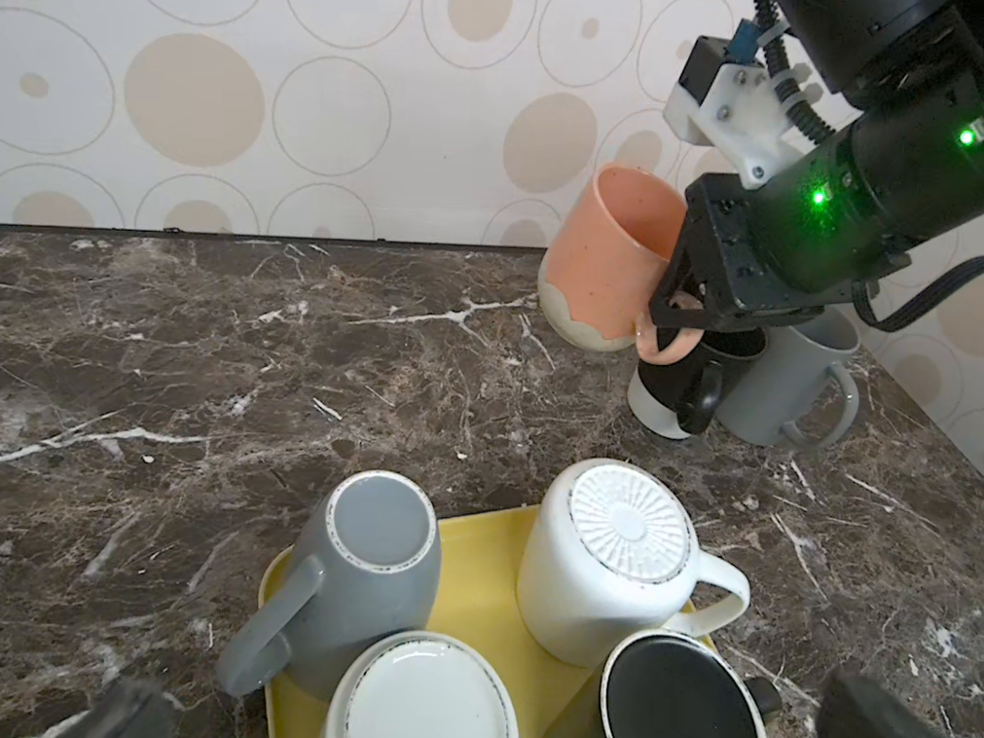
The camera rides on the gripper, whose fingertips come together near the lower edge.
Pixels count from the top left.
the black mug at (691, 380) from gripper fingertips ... 44 centimetres
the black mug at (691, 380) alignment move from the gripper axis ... right by 16 centimetres, down by 16 centimetres
